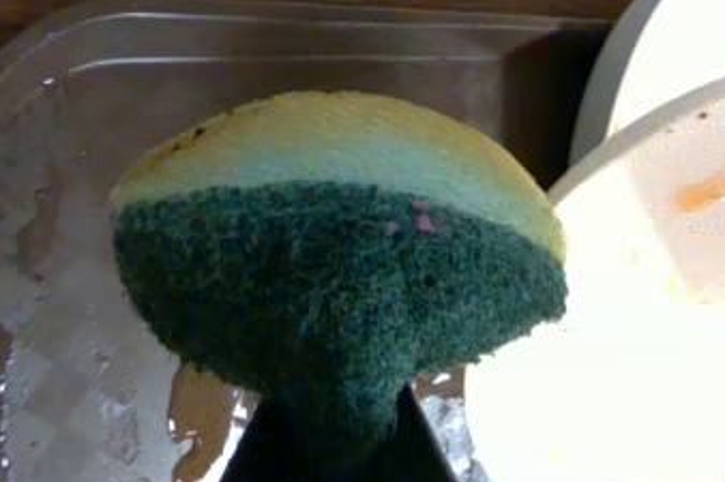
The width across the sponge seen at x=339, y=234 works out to two inches.
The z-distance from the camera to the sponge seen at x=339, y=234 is three inches.
